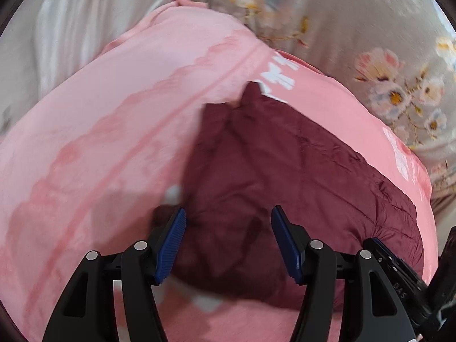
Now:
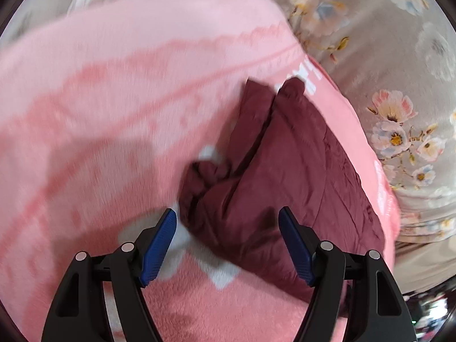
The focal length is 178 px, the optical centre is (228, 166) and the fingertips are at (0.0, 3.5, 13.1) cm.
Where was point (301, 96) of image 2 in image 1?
[256, 101]
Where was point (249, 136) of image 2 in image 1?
[195, 171]
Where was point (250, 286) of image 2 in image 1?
[244, 307]
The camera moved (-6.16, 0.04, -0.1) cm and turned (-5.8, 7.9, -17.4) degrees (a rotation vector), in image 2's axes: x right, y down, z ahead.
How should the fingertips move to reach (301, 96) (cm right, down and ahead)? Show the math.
In image 1: (256, 101)
Lens distortion: too large to triangulate
Depth ≈ 20.2 cm
Right of the camera ≈ 9.3 cm
Down from the camera ≈ -8.9 cm
Offset = (right, down, depth) - fingertips = (9.3, -8.9, 20.2) - (0.0, 3.5, 13.1) = (9.3, -12.4, 7.1) cm
If I closed now, would that point be between the fingertips? no
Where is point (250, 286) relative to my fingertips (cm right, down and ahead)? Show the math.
In image 1: (244, 307)
Lens distortion: too large to triangulate
Depth ≈ 13.8 cm
Right of the camera ≈ 2.1 cm
Down from the camera ≈ 11.2 cm
Offset = (right, down, depth) - fingertips = (2.1, 11.2, 13.8) - (0.0, 3.5, 13.1) = (2.1, 7.7, 0.7) cm
If I closed now, would that point be between the fingertips? no
